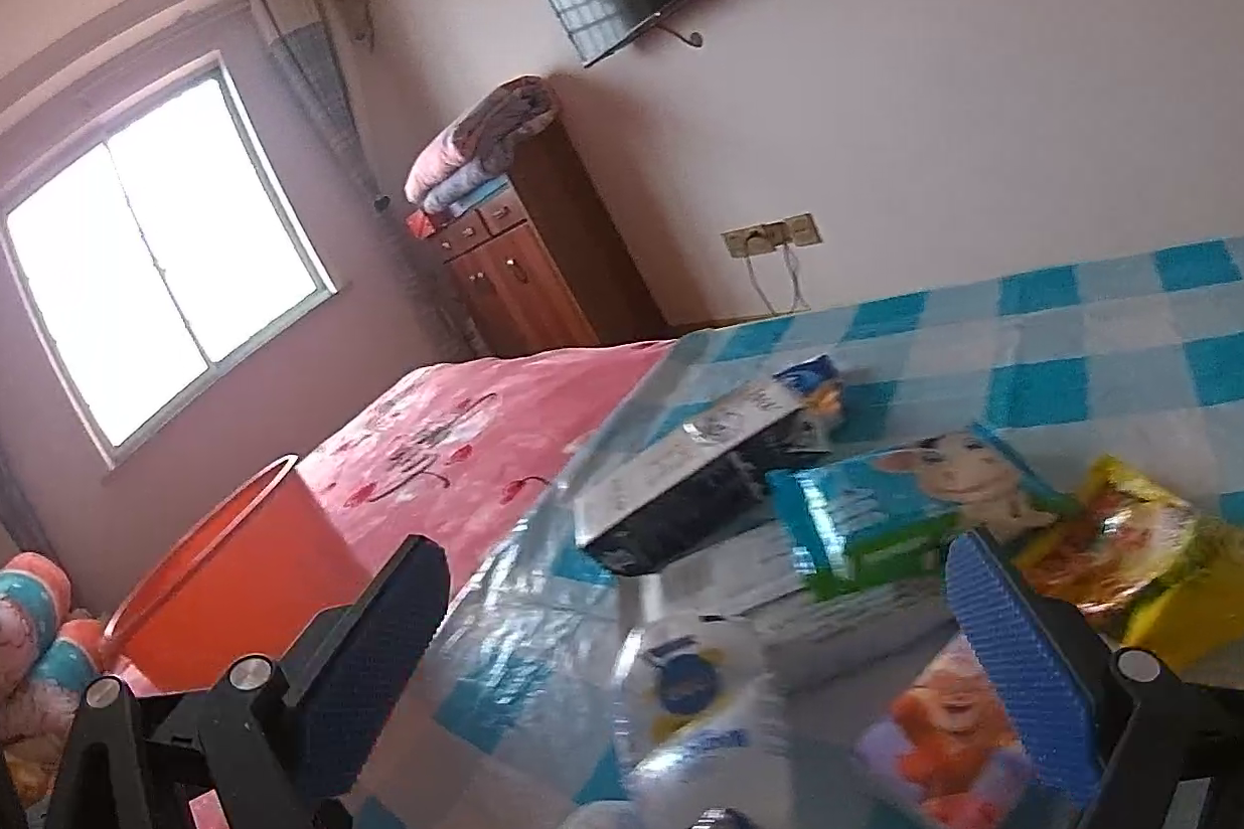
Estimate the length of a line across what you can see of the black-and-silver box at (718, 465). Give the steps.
Actual size ≈ 12.9 cm
Opposite edges: (587, 552), (806, 408)
Size in pixels = sqrt((806 - 587)^2 + (552 - 408)^2) = 262 px
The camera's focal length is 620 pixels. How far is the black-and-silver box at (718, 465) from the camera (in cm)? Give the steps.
Depth = focal length * actual size / size in pixels = 620 * 12.9 / 262 = 30.5 cm
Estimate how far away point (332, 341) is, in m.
2.477
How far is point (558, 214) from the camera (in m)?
2.059
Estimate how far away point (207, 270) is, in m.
2.148
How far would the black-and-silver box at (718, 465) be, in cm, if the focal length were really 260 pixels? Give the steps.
Depth = focal length * actual size / size in pixels = 260 * 12.9 / 262 = 12.8 cm
